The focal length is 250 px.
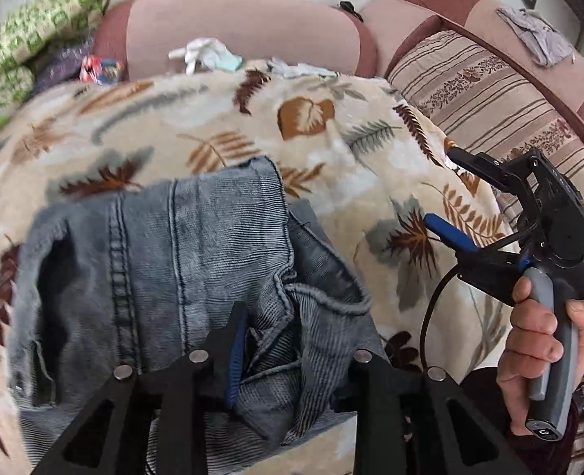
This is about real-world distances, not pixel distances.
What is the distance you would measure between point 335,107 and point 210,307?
0.438 metres

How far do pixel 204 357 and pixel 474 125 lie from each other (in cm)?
65.4

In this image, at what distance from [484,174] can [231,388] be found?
0.194 metres

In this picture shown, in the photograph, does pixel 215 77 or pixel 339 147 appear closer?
pixel 339 147

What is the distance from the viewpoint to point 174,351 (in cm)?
10.8

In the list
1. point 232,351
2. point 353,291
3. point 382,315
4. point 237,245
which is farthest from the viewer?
point 382,315

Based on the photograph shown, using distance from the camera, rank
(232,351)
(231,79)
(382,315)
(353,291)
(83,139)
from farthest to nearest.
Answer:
1. (231,79)
2. (83,139)
3. (382,315)
4. (353,291)
5. (232,351)

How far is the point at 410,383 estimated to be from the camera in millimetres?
65

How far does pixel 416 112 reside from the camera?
51.6cm

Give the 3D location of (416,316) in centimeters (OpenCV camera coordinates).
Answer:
(12.1, 7.5, 21.2)

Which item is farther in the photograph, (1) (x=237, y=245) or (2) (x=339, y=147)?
(2) (x=339, y=147)

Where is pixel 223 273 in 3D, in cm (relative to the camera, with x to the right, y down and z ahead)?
(-3.8, 2.0, 13.6)

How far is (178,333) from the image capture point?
0.374 feet

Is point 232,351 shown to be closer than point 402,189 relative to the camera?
Yes

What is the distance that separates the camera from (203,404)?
5.9 centimetres

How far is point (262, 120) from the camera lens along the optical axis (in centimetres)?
34.6

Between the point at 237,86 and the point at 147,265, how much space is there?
1.328 feet

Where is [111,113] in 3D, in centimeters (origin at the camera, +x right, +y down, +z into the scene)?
(-29.3, -20.8, 29.5)

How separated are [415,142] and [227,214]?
438mm

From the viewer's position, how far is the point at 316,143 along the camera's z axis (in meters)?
0.339

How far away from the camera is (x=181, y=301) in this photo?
12.3cm

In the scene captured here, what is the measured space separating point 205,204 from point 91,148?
260 mm

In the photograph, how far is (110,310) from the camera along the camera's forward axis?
10.5 centimetres
